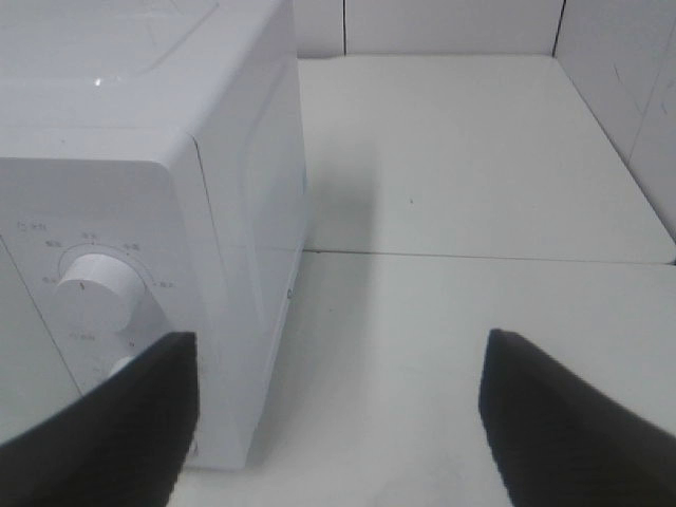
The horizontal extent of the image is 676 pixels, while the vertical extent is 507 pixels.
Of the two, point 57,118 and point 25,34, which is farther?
point 25,34

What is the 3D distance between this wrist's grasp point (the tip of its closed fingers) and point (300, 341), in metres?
0.36

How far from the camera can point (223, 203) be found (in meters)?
0.29

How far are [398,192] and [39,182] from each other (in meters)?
0.47

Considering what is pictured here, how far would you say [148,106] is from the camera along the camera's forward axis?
0.864 feet

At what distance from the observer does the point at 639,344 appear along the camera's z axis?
46.3cm

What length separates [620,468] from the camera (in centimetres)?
6.8

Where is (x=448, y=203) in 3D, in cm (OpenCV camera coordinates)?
(13.2, -3.5, 63.1)

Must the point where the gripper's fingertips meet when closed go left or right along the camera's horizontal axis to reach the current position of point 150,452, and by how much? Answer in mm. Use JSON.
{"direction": "left", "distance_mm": 33}

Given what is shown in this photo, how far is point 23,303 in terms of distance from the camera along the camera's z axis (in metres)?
0.29

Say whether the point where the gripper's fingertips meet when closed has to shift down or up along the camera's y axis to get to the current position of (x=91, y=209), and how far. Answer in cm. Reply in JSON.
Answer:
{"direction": "up", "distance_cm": 4.2}

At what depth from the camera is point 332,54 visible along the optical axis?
101.8 cm

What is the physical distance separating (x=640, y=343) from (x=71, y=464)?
49.9cm

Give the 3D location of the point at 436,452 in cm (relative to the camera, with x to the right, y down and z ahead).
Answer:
(7.2, 16.0, 38.7)

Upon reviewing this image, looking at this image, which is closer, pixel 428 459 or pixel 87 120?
pixel 87 120

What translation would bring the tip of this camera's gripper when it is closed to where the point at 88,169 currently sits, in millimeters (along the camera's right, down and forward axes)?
(-107, -58, 107)

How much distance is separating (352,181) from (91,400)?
0.60 meters

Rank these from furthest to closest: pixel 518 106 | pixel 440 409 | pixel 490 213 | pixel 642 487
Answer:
pixel 518 106 > pixel 490 213 > pixel 440 409 > pixel 642 487

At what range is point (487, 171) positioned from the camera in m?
0.69

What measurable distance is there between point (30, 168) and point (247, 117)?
13.8 centimetres

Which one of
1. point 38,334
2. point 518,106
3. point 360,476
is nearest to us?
point 38,334

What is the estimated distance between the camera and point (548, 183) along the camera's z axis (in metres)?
0.66

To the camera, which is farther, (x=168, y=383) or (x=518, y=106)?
(x=518, y=106)

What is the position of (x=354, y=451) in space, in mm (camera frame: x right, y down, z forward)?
(12, 161, 390)

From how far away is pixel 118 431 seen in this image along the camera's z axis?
0.266 feet

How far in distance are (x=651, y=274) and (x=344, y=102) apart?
51.7cm

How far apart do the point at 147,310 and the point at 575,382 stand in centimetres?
23.3
